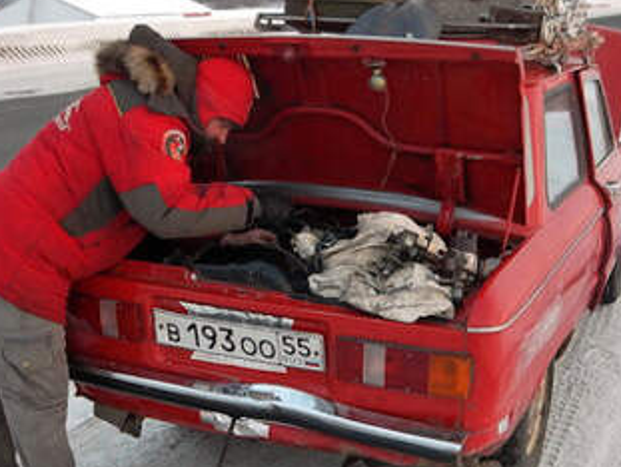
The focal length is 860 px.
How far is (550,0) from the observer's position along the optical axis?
15.8 ft

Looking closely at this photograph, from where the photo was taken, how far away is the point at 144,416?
125 inches

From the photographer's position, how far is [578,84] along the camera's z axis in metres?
4.06

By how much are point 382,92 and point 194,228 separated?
1.03m

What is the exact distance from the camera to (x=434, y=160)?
3581 mm

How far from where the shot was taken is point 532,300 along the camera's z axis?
2763 mm

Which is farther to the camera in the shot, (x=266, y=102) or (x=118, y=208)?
(x=266, y=102)

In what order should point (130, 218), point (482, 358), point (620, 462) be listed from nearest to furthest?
point (482, 358) < point (130, 218) < point (620, 462)

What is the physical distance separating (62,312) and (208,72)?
36.7 inches

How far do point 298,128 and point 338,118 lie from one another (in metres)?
0.20

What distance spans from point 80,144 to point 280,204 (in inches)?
41.6

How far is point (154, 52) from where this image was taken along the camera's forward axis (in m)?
2.77

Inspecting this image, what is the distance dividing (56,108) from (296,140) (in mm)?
11971

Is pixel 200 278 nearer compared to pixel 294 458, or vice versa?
pixel 200 278

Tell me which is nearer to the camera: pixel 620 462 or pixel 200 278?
pixel 200 278

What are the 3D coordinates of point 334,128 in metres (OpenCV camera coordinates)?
(0.10, -0.44, 3.68)

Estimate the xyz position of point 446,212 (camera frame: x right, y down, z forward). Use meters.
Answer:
(0.55, -0.08, 3.54)

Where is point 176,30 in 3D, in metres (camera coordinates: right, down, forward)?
(-4.27, -6.42, 28.06)

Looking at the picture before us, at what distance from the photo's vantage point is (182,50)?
3152 millimetres

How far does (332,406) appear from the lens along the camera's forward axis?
8.99 feet

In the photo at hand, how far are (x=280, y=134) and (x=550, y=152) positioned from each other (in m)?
1.14

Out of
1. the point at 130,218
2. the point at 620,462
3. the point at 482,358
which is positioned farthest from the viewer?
the point at 620,462

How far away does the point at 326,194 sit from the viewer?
12.7ft
